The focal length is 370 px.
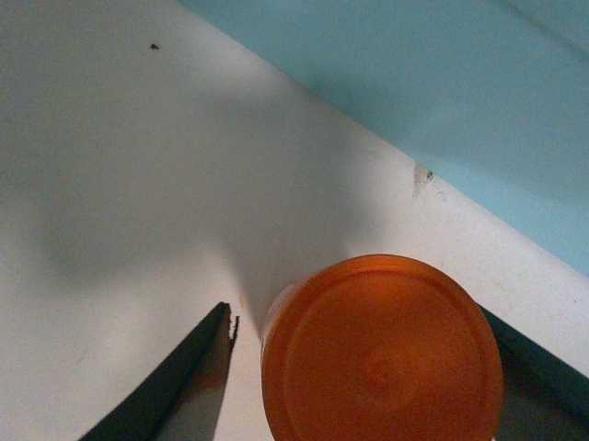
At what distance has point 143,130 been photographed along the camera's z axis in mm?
155

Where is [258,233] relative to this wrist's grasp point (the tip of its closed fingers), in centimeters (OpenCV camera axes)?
(-2.3, -1.9, 5.2)

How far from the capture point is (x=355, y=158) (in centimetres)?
16.4

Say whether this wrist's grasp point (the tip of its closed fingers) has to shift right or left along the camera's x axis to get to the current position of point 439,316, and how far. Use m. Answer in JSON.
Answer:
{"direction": "right", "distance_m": 0.022}

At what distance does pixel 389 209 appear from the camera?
162 mm

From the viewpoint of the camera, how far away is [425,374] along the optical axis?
72 millimetres

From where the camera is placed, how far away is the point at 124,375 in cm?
13.8

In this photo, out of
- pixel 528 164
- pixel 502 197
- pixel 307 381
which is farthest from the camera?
pixel 502 197

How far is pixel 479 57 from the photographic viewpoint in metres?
0.096

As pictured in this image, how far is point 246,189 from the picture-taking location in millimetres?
155

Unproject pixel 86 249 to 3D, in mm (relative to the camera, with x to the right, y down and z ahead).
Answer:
(-83, 10, 144)

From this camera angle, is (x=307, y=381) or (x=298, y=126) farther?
(x=298, y=126)

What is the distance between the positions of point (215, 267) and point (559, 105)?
4.88 inches

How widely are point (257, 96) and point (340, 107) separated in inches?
1.47

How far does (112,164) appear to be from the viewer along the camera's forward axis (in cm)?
15.1

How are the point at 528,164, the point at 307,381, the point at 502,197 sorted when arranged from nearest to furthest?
the point at 307,381 < the point at 528,164 < the point at 502,197

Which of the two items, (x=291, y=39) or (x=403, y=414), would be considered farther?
(x=291, y=39)

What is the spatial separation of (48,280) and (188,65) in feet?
0.352

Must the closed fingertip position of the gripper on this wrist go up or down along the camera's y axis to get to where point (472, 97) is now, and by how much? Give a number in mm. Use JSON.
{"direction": "up", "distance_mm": 61}

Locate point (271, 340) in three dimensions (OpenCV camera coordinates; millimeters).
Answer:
(-4, 23, 71)

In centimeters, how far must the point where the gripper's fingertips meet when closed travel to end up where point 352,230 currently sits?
6.4

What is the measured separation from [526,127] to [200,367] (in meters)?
0.110

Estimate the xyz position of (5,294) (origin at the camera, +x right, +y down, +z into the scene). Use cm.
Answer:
(-11.1, 2.7, 13.9)

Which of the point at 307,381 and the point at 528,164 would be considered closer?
the point at 307,381

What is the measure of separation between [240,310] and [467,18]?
121 mm

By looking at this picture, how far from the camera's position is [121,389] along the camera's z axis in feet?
0.450

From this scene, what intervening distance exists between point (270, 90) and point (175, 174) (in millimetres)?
57
